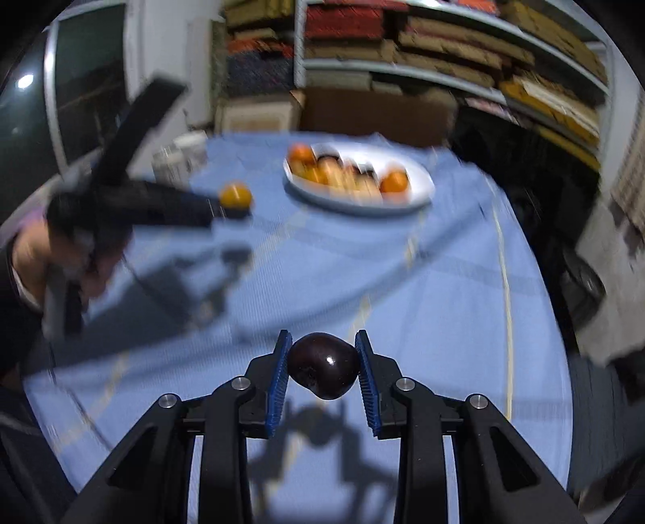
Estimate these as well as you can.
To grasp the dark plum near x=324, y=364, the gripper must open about 0.031 m.
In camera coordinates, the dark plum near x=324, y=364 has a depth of 0.096 m.
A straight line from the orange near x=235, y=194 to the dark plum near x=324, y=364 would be 0.184 m long.
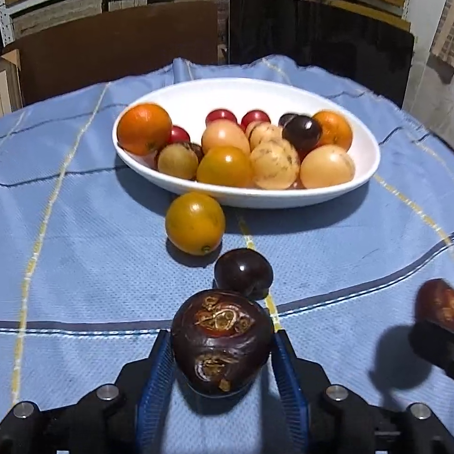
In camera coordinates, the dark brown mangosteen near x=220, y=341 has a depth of 0.107 m.
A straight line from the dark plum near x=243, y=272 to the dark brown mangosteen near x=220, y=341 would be 0.051 m long.
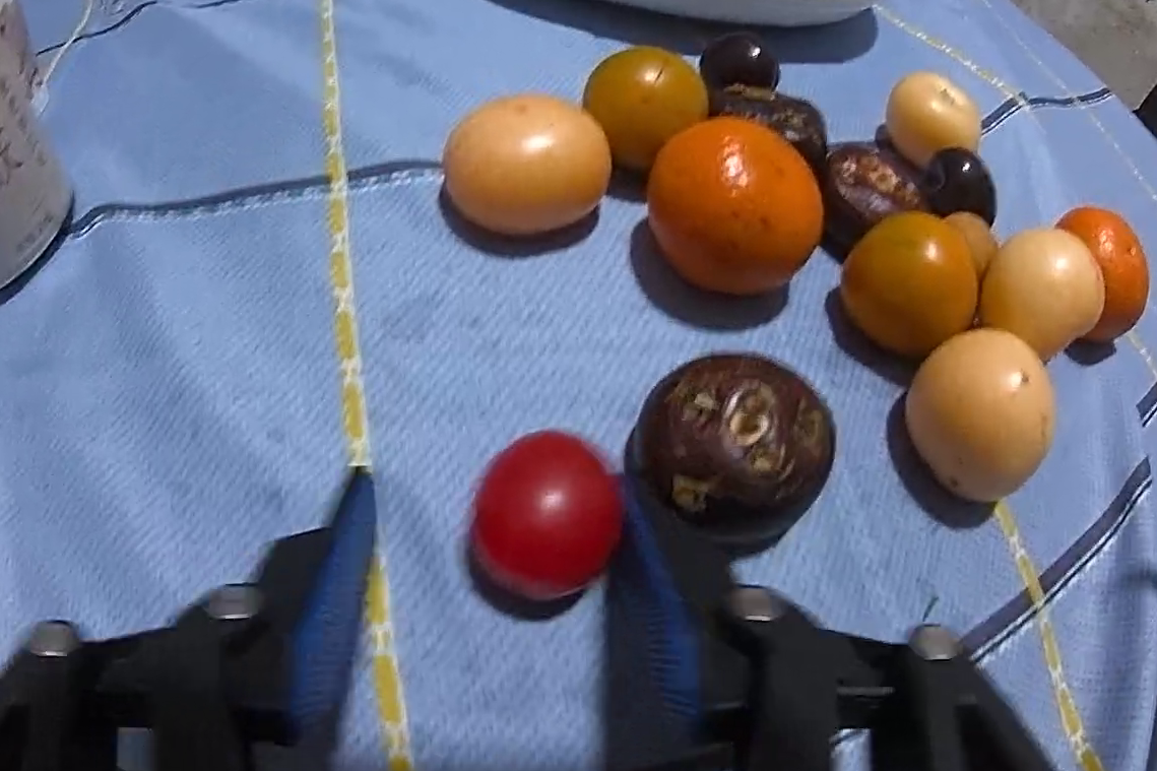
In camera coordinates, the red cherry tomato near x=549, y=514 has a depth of 0.102 m.
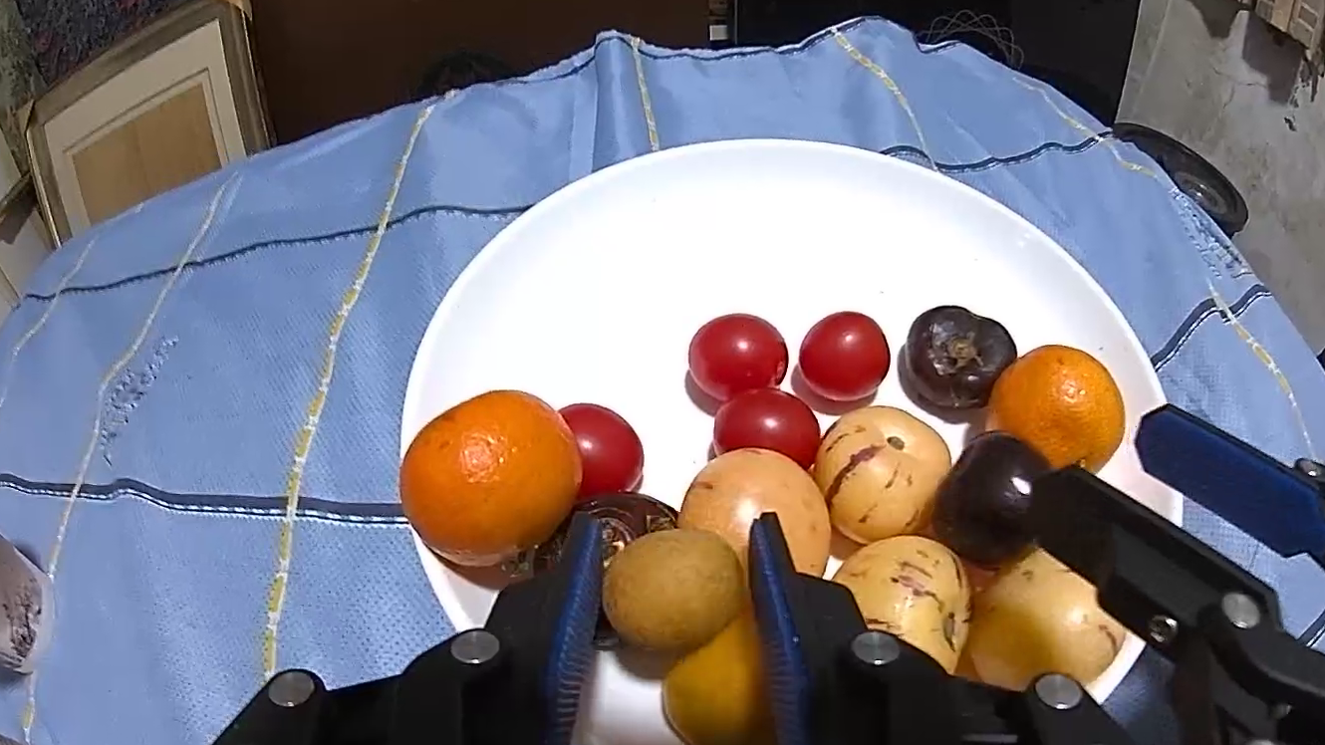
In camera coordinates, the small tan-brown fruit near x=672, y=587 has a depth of 0.113 m.
